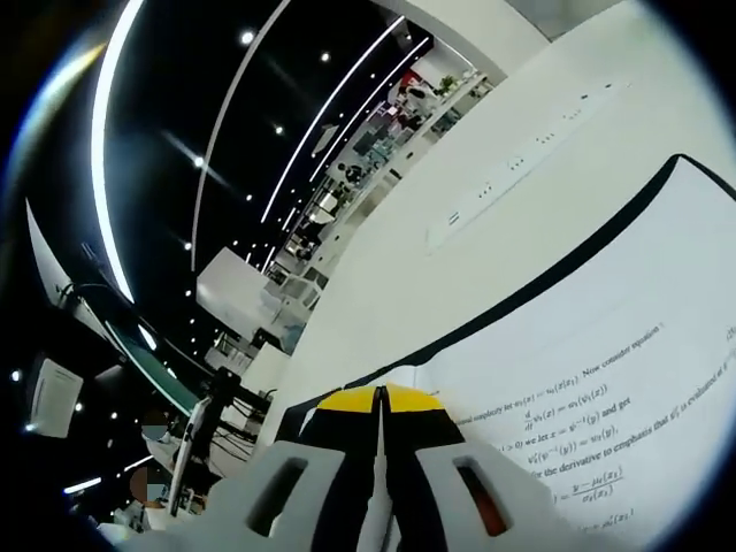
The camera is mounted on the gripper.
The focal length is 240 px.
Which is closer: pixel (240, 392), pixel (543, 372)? Pixel (543, 372)
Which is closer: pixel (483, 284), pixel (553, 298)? Pixel (553, 298)
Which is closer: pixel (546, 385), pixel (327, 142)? Pixel (546, 385)
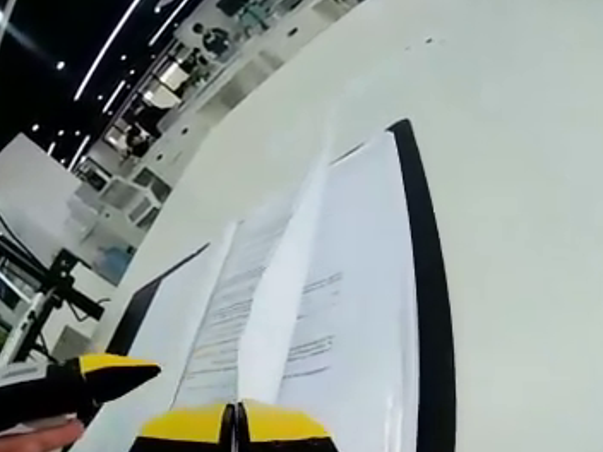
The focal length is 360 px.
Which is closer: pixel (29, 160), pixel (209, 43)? Pixel (29, 160)
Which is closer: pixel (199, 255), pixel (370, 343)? Pixel (370, 343)
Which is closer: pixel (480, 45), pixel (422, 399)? Pixel (422, 399)
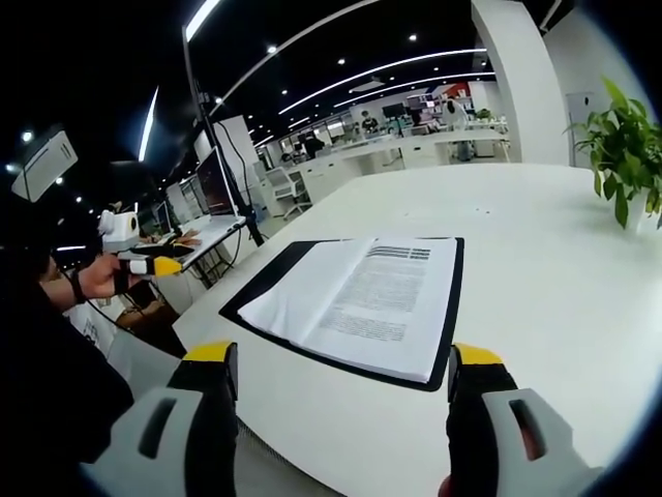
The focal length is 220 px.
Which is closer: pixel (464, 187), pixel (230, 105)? Pixel (464, 187)
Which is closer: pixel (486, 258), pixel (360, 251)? Pixel (486, 258)
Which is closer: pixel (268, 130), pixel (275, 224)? Pixel (275, 224)
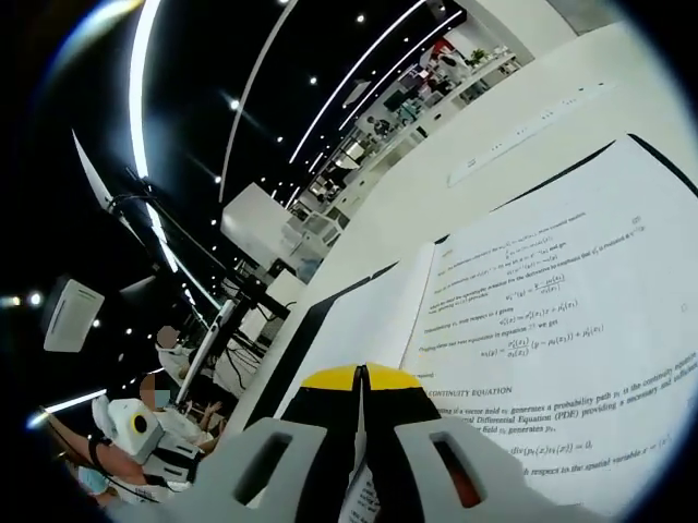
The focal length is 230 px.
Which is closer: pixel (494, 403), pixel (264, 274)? Pixel (494, 403)
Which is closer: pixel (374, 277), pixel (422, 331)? Pixel (422, 331)
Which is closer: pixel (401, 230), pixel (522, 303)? Pixel (522, 303)
